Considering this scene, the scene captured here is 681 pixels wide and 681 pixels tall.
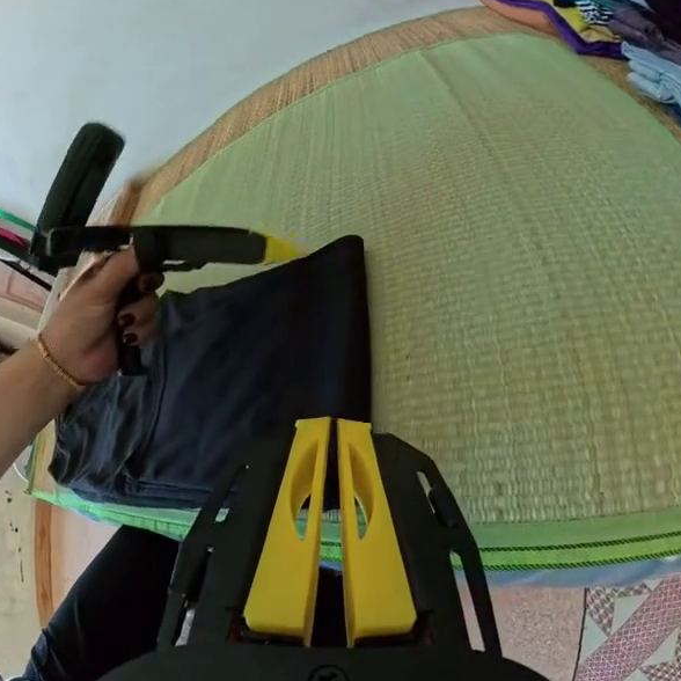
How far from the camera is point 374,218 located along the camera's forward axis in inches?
14.87

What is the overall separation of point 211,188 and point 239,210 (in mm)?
190

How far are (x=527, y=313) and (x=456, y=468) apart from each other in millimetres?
138

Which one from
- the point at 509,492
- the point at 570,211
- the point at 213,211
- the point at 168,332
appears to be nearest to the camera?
the point at 509,492

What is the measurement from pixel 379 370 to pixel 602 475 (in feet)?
0.650

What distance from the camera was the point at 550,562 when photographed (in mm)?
159

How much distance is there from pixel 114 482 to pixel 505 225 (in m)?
0.568

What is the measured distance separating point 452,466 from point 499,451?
0.037 meters

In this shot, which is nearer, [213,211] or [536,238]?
[536,238]

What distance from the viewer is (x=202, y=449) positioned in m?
0.317

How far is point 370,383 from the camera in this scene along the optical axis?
11.04 inches

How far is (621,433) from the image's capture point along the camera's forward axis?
173 mm

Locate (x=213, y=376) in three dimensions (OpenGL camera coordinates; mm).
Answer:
(-145, -37, -358)

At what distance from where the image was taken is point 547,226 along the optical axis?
0.270m

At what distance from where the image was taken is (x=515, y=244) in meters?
0.277

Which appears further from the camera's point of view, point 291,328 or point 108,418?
point 108,418

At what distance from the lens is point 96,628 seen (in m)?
0.240

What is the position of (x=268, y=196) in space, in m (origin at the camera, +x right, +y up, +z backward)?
(-0.116, 0.245, -0.528)

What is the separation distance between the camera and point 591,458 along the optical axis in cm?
17.7

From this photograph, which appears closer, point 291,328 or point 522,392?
point 522,392

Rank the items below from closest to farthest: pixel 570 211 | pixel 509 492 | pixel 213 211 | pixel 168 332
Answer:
pixel 509 492, pixel 570 211, pixel 168 332, pixel 213 211

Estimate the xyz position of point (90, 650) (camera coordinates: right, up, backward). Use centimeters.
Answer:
(-33.6, -36.9, -20.9)

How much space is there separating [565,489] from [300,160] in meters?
0.574
